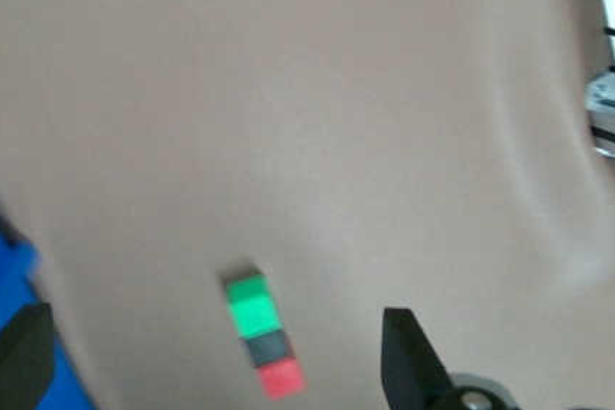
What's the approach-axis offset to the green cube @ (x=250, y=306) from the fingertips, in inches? 12.3 inches
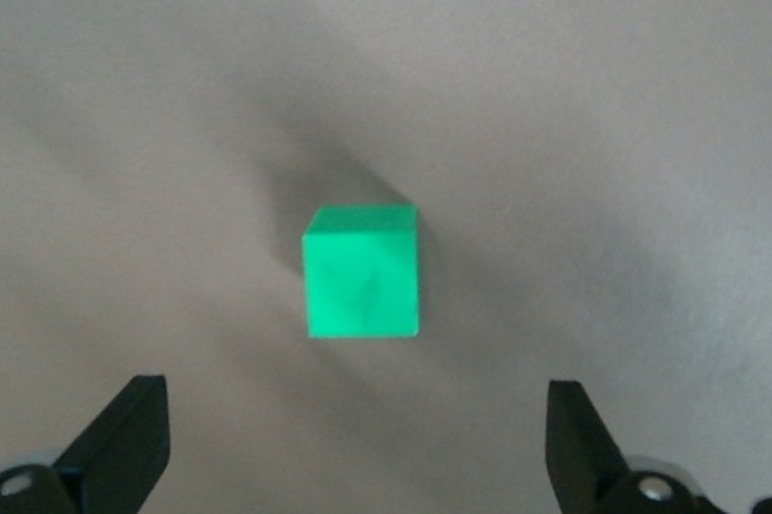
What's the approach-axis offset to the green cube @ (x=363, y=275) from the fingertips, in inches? 0.8 inches
